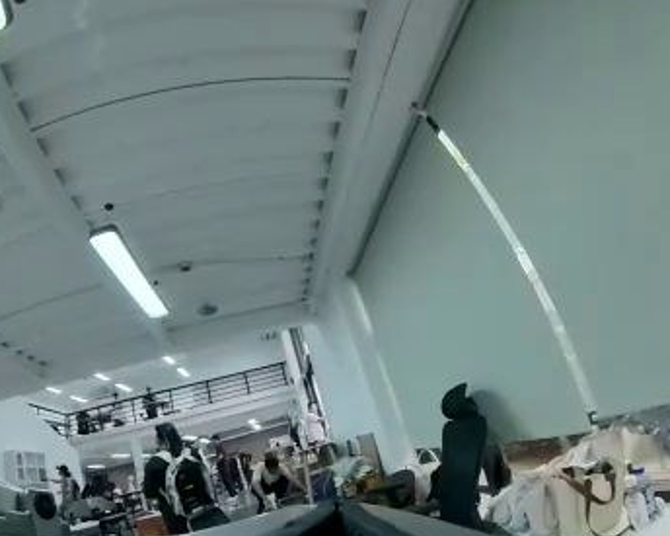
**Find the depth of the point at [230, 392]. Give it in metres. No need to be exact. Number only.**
4.1

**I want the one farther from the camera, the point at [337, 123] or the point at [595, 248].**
point at [337, 123]

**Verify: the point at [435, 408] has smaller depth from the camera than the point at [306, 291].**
yes

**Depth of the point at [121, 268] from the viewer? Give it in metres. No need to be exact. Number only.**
1.9

